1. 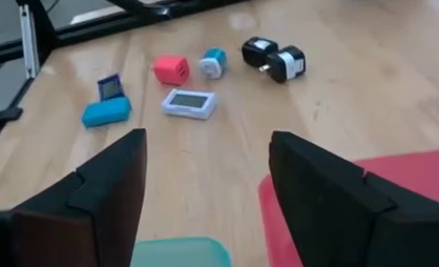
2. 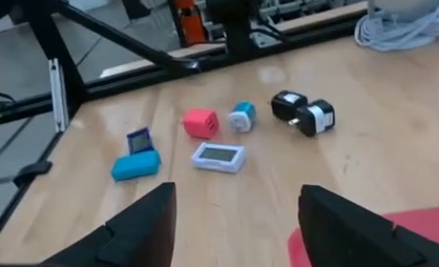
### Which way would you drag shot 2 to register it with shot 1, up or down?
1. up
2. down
1. up

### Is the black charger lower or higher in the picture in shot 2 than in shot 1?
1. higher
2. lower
2. lower

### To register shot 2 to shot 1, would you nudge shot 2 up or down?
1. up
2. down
1. up

